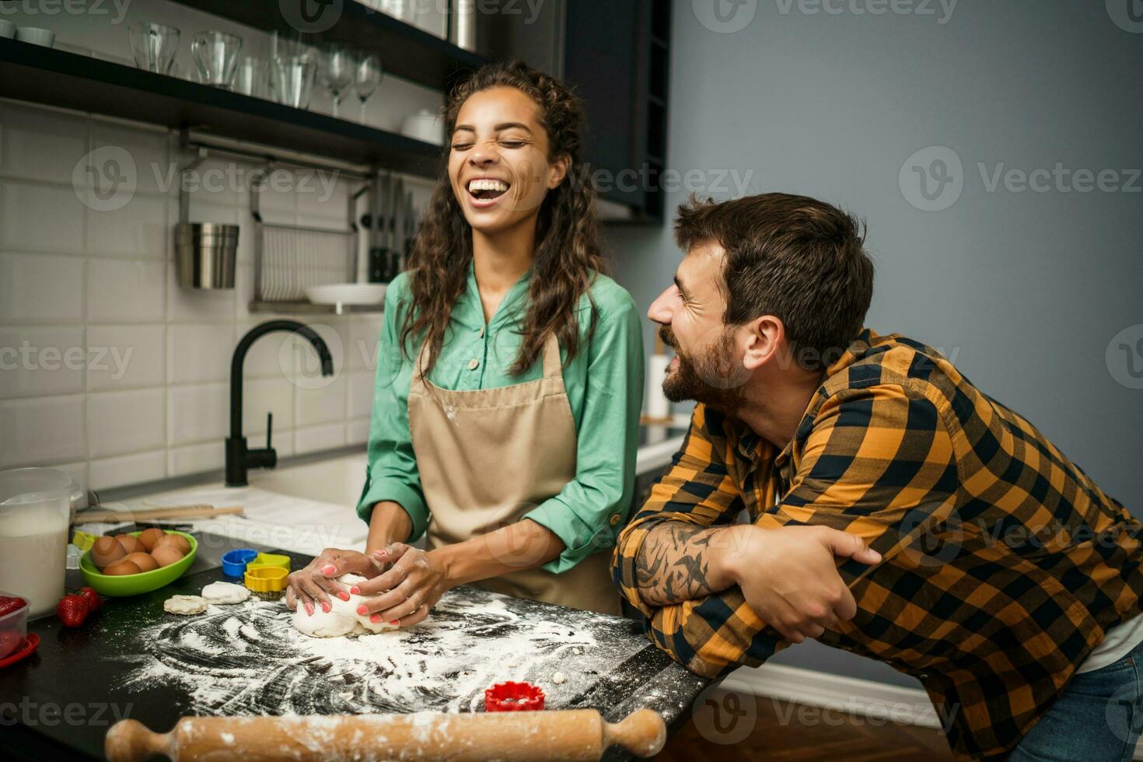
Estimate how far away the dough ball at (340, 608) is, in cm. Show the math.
Edge pixels: (294, 626), (397, 626)
Real span parallel to the image plane ≈ 12.9 cm
Span in the image = 397 - 294 = 103 px
Focal length ≈ 850 px
Depth = focal length · real span / span in the image = 850 · 12.9 / 103 = 106.5 cm
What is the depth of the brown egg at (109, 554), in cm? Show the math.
Edge pixels: (90, 558), (121, 542)
Real span parallel to the image plane ≈ 4.7 cm
Span in the image = √((121 - 90)² + (558 - 542)²) = 35 px
Depth = focal length · real span / span in the image = 850 · 4.7 / 35 = 114.1 cm
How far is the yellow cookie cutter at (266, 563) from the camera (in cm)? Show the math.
Edge pixels: (247, 564), (290, 567)
Real span parallel to the image plane ≈ 6.3 cm
Span in the image = √((290 - 247)² + (567 - 564)²) = 43 px
Depth = focal length · real span / span in the image = 850 · 6.3 / 43 = 124.5 cm
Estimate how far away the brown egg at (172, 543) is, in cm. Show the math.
Edge pixels: (154, 545), (191, 549)
Real span parallel to the image plane ≈ 5.6 cm
Span in the image = √((191 - 154)² + (549 - 545)²) = 37 px
Depth = focal length · real span / span in the image = 850 · 5.6 / 37 = 128.6 cm
